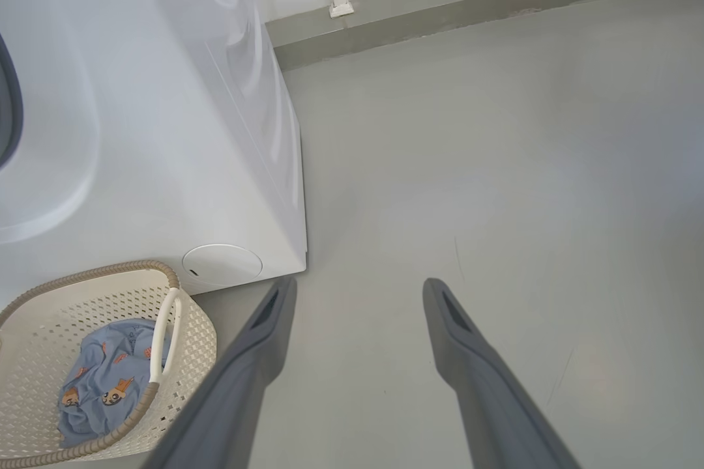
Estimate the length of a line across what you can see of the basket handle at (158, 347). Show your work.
Real span ≈ 10.2 cm
Opposite edges: (149, 381), (176, 288)
Apparent span = sqrt((176 - 149)^2 + (381 - 288)^2) = 97 px
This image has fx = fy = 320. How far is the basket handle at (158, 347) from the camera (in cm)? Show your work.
Distance = focal length * real span / apparent span = 320 * 10.2 / 97 = 33.6 cm
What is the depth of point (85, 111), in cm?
27.2
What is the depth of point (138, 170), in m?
0.314
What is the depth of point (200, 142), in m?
0.302
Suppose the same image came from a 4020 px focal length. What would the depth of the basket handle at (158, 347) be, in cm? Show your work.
Distance = focal length * real span / apparent span = 4020 * 10.2 / 97 = 422.7 cm
